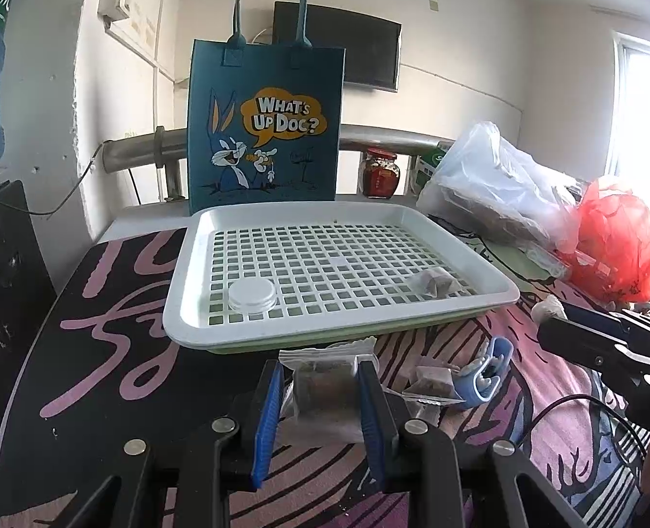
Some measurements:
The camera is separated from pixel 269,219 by 39 cm.
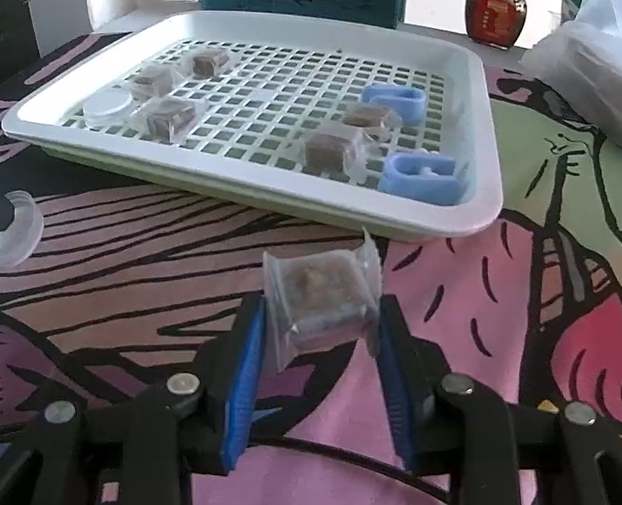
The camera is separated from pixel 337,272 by 13 cm.
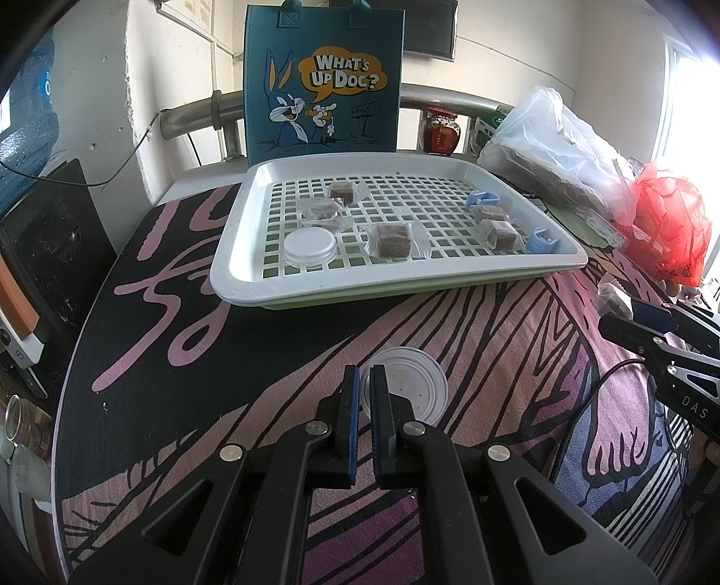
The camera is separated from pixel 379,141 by 42 cm.
